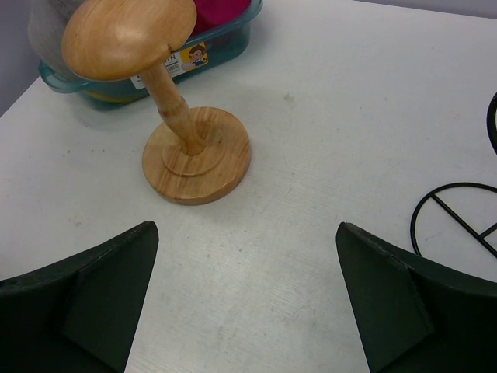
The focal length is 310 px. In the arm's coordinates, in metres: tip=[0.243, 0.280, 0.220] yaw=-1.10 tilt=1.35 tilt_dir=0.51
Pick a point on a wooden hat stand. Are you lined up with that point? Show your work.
Wooden hat stand: pixel (116, 39)
Spot straight below the gripper: (277, 291)
Offset right in the image ≈ -0.099 m
Offset up in the image ≈ 0.155 m
Image right, in the arm's axes = (cos(yaw), sin(yaw)) = (cos(-1.10), sin(-1.10)) = (0.454, -0.891)
Image up, in the arm's axes = (-sin(yaw), cos(yaw)) = (0.891, 0.454)
Move = offset right × image right + offset up × image up = -0.099 × (0.454, -0.891) + 0.155 × (0.891, 0.454) = (0.093, 0.159) m
Goal = tip + move = (0.243, 0.280) + (0.093, 0.159) = (0.336, 0.439) m
Length of the move = √(0.093² + 0.159²) = 0.184 m
Lined up (within 0.02 m)? 0.184 ≥ 0.02, so no
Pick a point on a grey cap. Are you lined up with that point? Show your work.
Grey cap: pixel (50, 15)
Spot straight below the gripper: (277, 291)
Offset right in the image ≈ -0.280 m
Offset up in the image ≈ 0.341 m
Image right, in the arm's axes = (cos(yaw), sin(yaw)) = (cos(-1.10), sin(-1.10)) = (0.454, -0.891)
Image up, in the arm's axes = (-sin(yaw), cos(yaw)) = (0.891, 0.454)
Move = offset right × image right + offset up × image up = -0.280 × (0.454, -0.891) + 0.341 × (0.891, 0.454) = (0.177, 0.404) m
Goal = tip + move = (0.243, 0.280) + (0.177, 0.404) = (0.420, 0.684) m
Length of the move = √(0.177² + 0.404²) = 0.441 m
Lined up (within 0.02 m)? 0.441 ≥ 0.02, so no
